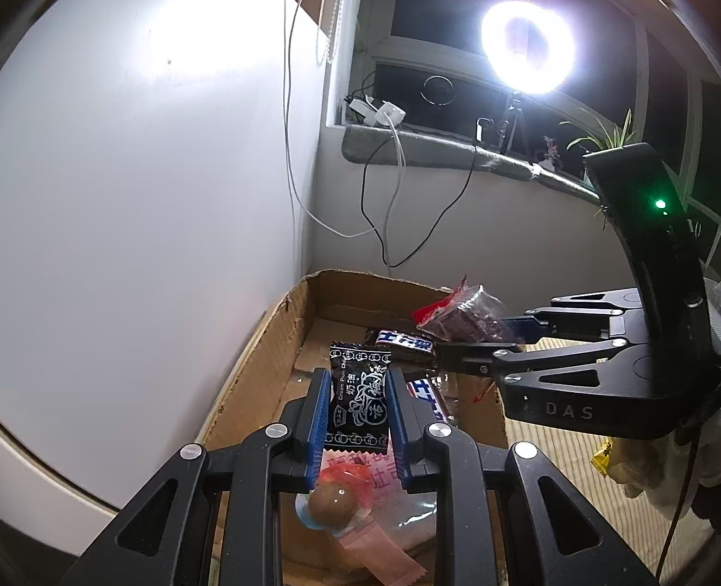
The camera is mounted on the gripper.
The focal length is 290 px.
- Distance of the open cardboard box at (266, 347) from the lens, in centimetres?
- 20.2 centimetres
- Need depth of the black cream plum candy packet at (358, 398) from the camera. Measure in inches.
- 4.3 inches
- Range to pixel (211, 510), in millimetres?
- 51 millimetres
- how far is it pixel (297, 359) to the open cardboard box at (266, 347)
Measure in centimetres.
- 5.8 centimetres
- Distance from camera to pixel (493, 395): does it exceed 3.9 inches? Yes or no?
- yes
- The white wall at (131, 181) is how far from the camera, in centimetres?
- 11.1 centimetres
